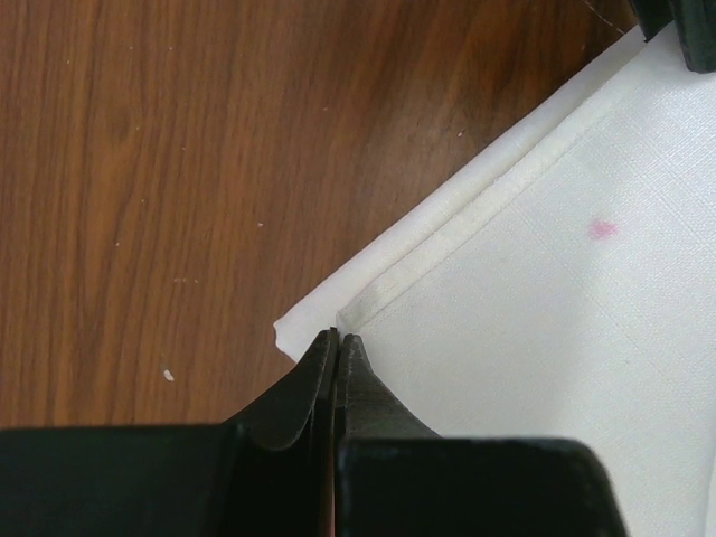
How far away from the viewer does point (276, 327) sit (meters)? Approx. 0.192 metres.
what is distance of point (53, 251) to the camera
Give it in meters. Approx. 0.221 metres.
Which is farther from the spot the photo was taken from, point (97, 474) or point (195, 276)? Point (195, 276).
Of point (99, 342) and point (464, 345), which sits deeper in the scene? Point (99, 342).
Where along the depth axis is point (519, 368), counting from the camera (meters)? Approx. 0.167 metres.
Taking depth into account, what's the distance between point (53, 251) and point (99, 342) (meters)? Approx. 0.053 metres.
